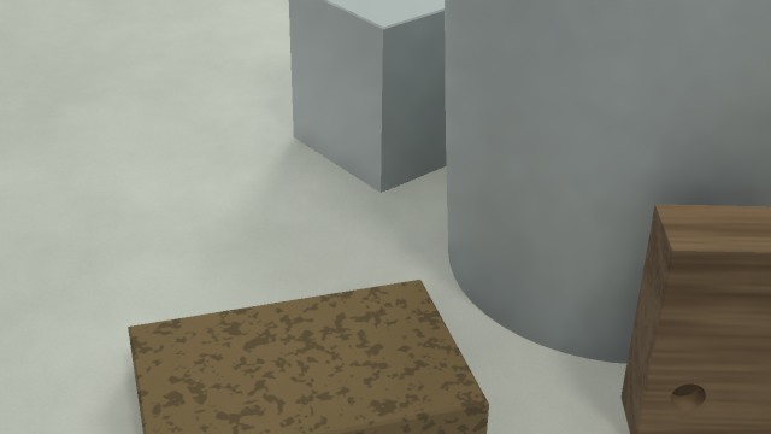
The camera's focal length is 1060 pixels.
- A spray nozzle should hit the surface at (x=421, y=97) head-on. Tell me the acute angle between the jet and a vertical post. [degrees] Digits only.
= 90
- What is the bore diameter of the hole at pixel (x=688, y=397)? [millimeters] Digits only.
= 10
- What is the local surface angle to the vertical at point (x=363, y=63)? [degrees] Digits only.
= 0
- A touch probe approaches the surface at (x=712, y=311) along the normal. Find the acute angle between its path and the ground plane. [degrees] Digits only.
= 0
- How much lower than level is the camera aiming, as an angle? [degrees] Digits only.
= 32
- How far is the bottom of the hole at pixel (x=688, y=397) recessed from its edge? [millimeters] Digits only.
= 6
